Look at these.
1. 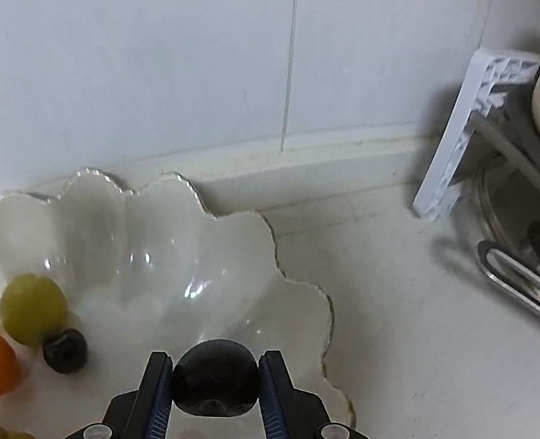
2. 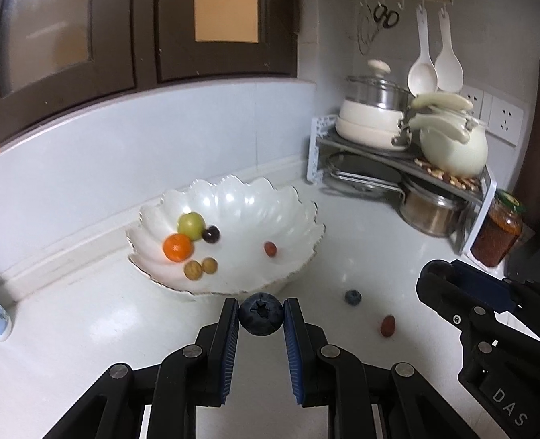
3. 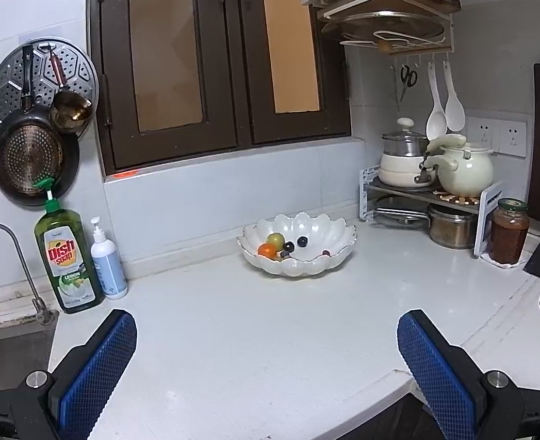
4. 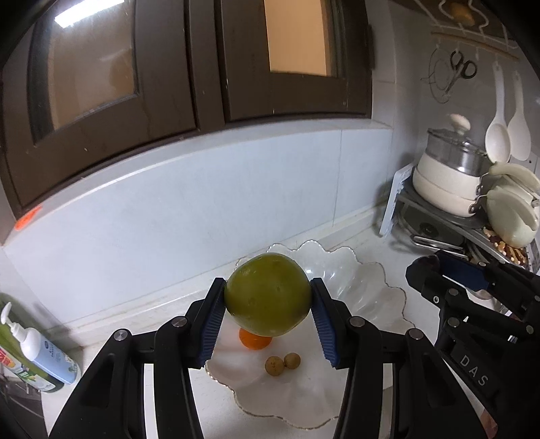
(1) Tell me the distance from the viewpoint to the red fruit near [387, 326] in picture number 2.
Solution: 26.2 cm
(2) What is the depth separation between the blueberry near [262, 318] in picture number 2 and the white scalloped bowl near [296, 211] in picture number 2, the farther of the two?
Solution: 29.8 cm
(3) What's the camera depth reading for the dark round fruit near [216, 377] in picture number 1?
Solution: 10.6 cm
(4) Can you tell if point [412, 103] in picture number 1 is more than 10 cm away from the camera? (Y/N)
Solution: Y
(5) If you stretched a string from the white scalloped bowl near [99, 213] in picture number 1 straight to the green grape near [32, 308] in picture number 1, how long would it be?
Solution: 8.1 cm
